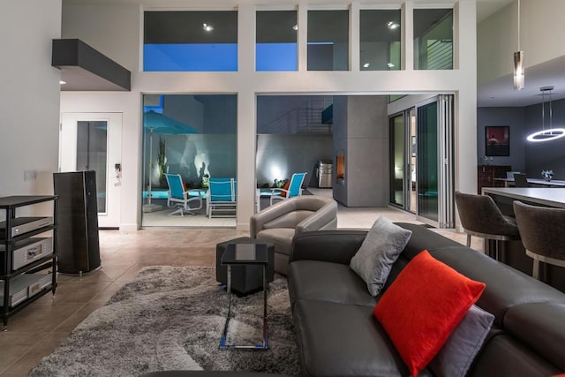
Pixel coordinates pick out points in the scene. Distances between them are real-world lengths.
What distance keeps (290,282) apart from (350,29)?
5.18 metres

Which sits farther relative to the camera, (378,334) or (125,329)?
(125,329)

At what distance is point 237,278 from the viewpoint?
111 inches

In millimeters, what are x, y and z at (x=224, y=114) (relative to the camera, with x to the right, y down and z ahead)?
(-1096, -1405, 6125)

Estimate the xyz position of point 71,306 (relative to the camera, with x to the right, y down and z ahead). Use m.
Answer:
(-1.79, 1.00, 2.74)

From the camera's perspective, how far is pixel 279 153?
41.2 feet

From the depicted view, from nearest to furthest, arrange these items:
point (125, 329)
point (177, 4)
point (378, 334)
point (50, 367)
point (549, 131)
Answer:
point (378, 334), point (50, 367), point (125, 329), point (177, 4), point (549, 131)

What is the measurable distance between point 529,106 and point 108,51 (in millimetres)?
10628

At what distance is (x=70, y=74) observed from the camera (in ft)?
15.2

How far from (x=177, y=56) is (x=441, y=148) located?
5.11m

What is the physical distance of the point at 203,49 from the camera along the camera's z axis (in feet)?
19.6

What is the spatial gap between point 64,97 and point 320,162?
880 centimetres

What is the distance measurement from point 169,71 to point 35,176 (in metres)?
3.01

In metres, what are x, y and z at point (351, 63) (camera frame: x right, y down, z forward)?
(1.25, -2.27, 5.85)

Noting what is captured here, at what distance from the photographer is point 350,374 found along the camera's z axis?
3.88 feet

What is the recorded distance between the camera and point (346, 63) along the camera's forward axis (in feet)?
19.5

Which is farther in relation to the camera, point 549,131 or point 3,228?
point 549,131

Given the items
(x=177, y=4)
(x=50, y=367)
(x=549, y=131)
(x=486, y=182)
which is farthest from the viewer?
(x=486, y=182)

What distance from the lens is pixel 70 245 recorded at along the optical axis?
354cm

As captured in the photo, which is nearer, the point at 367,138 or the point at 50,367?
the point at 50,367

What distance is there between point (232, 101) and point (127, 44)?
6.87 ft

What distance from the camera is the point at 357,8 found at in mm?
5805

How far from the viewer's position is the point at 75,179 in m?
3.52
